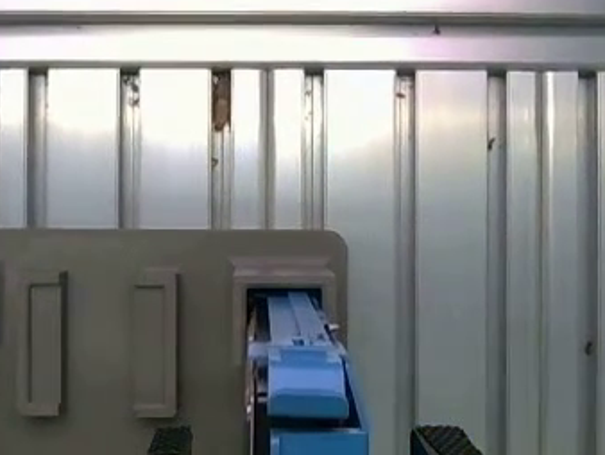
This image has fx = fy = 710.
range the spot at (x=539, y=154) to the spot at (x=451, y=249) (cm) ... 5.7
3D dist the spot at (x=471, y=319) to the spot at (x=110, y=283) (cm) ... 15.5
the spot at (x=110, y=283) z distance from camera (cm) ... 29.5
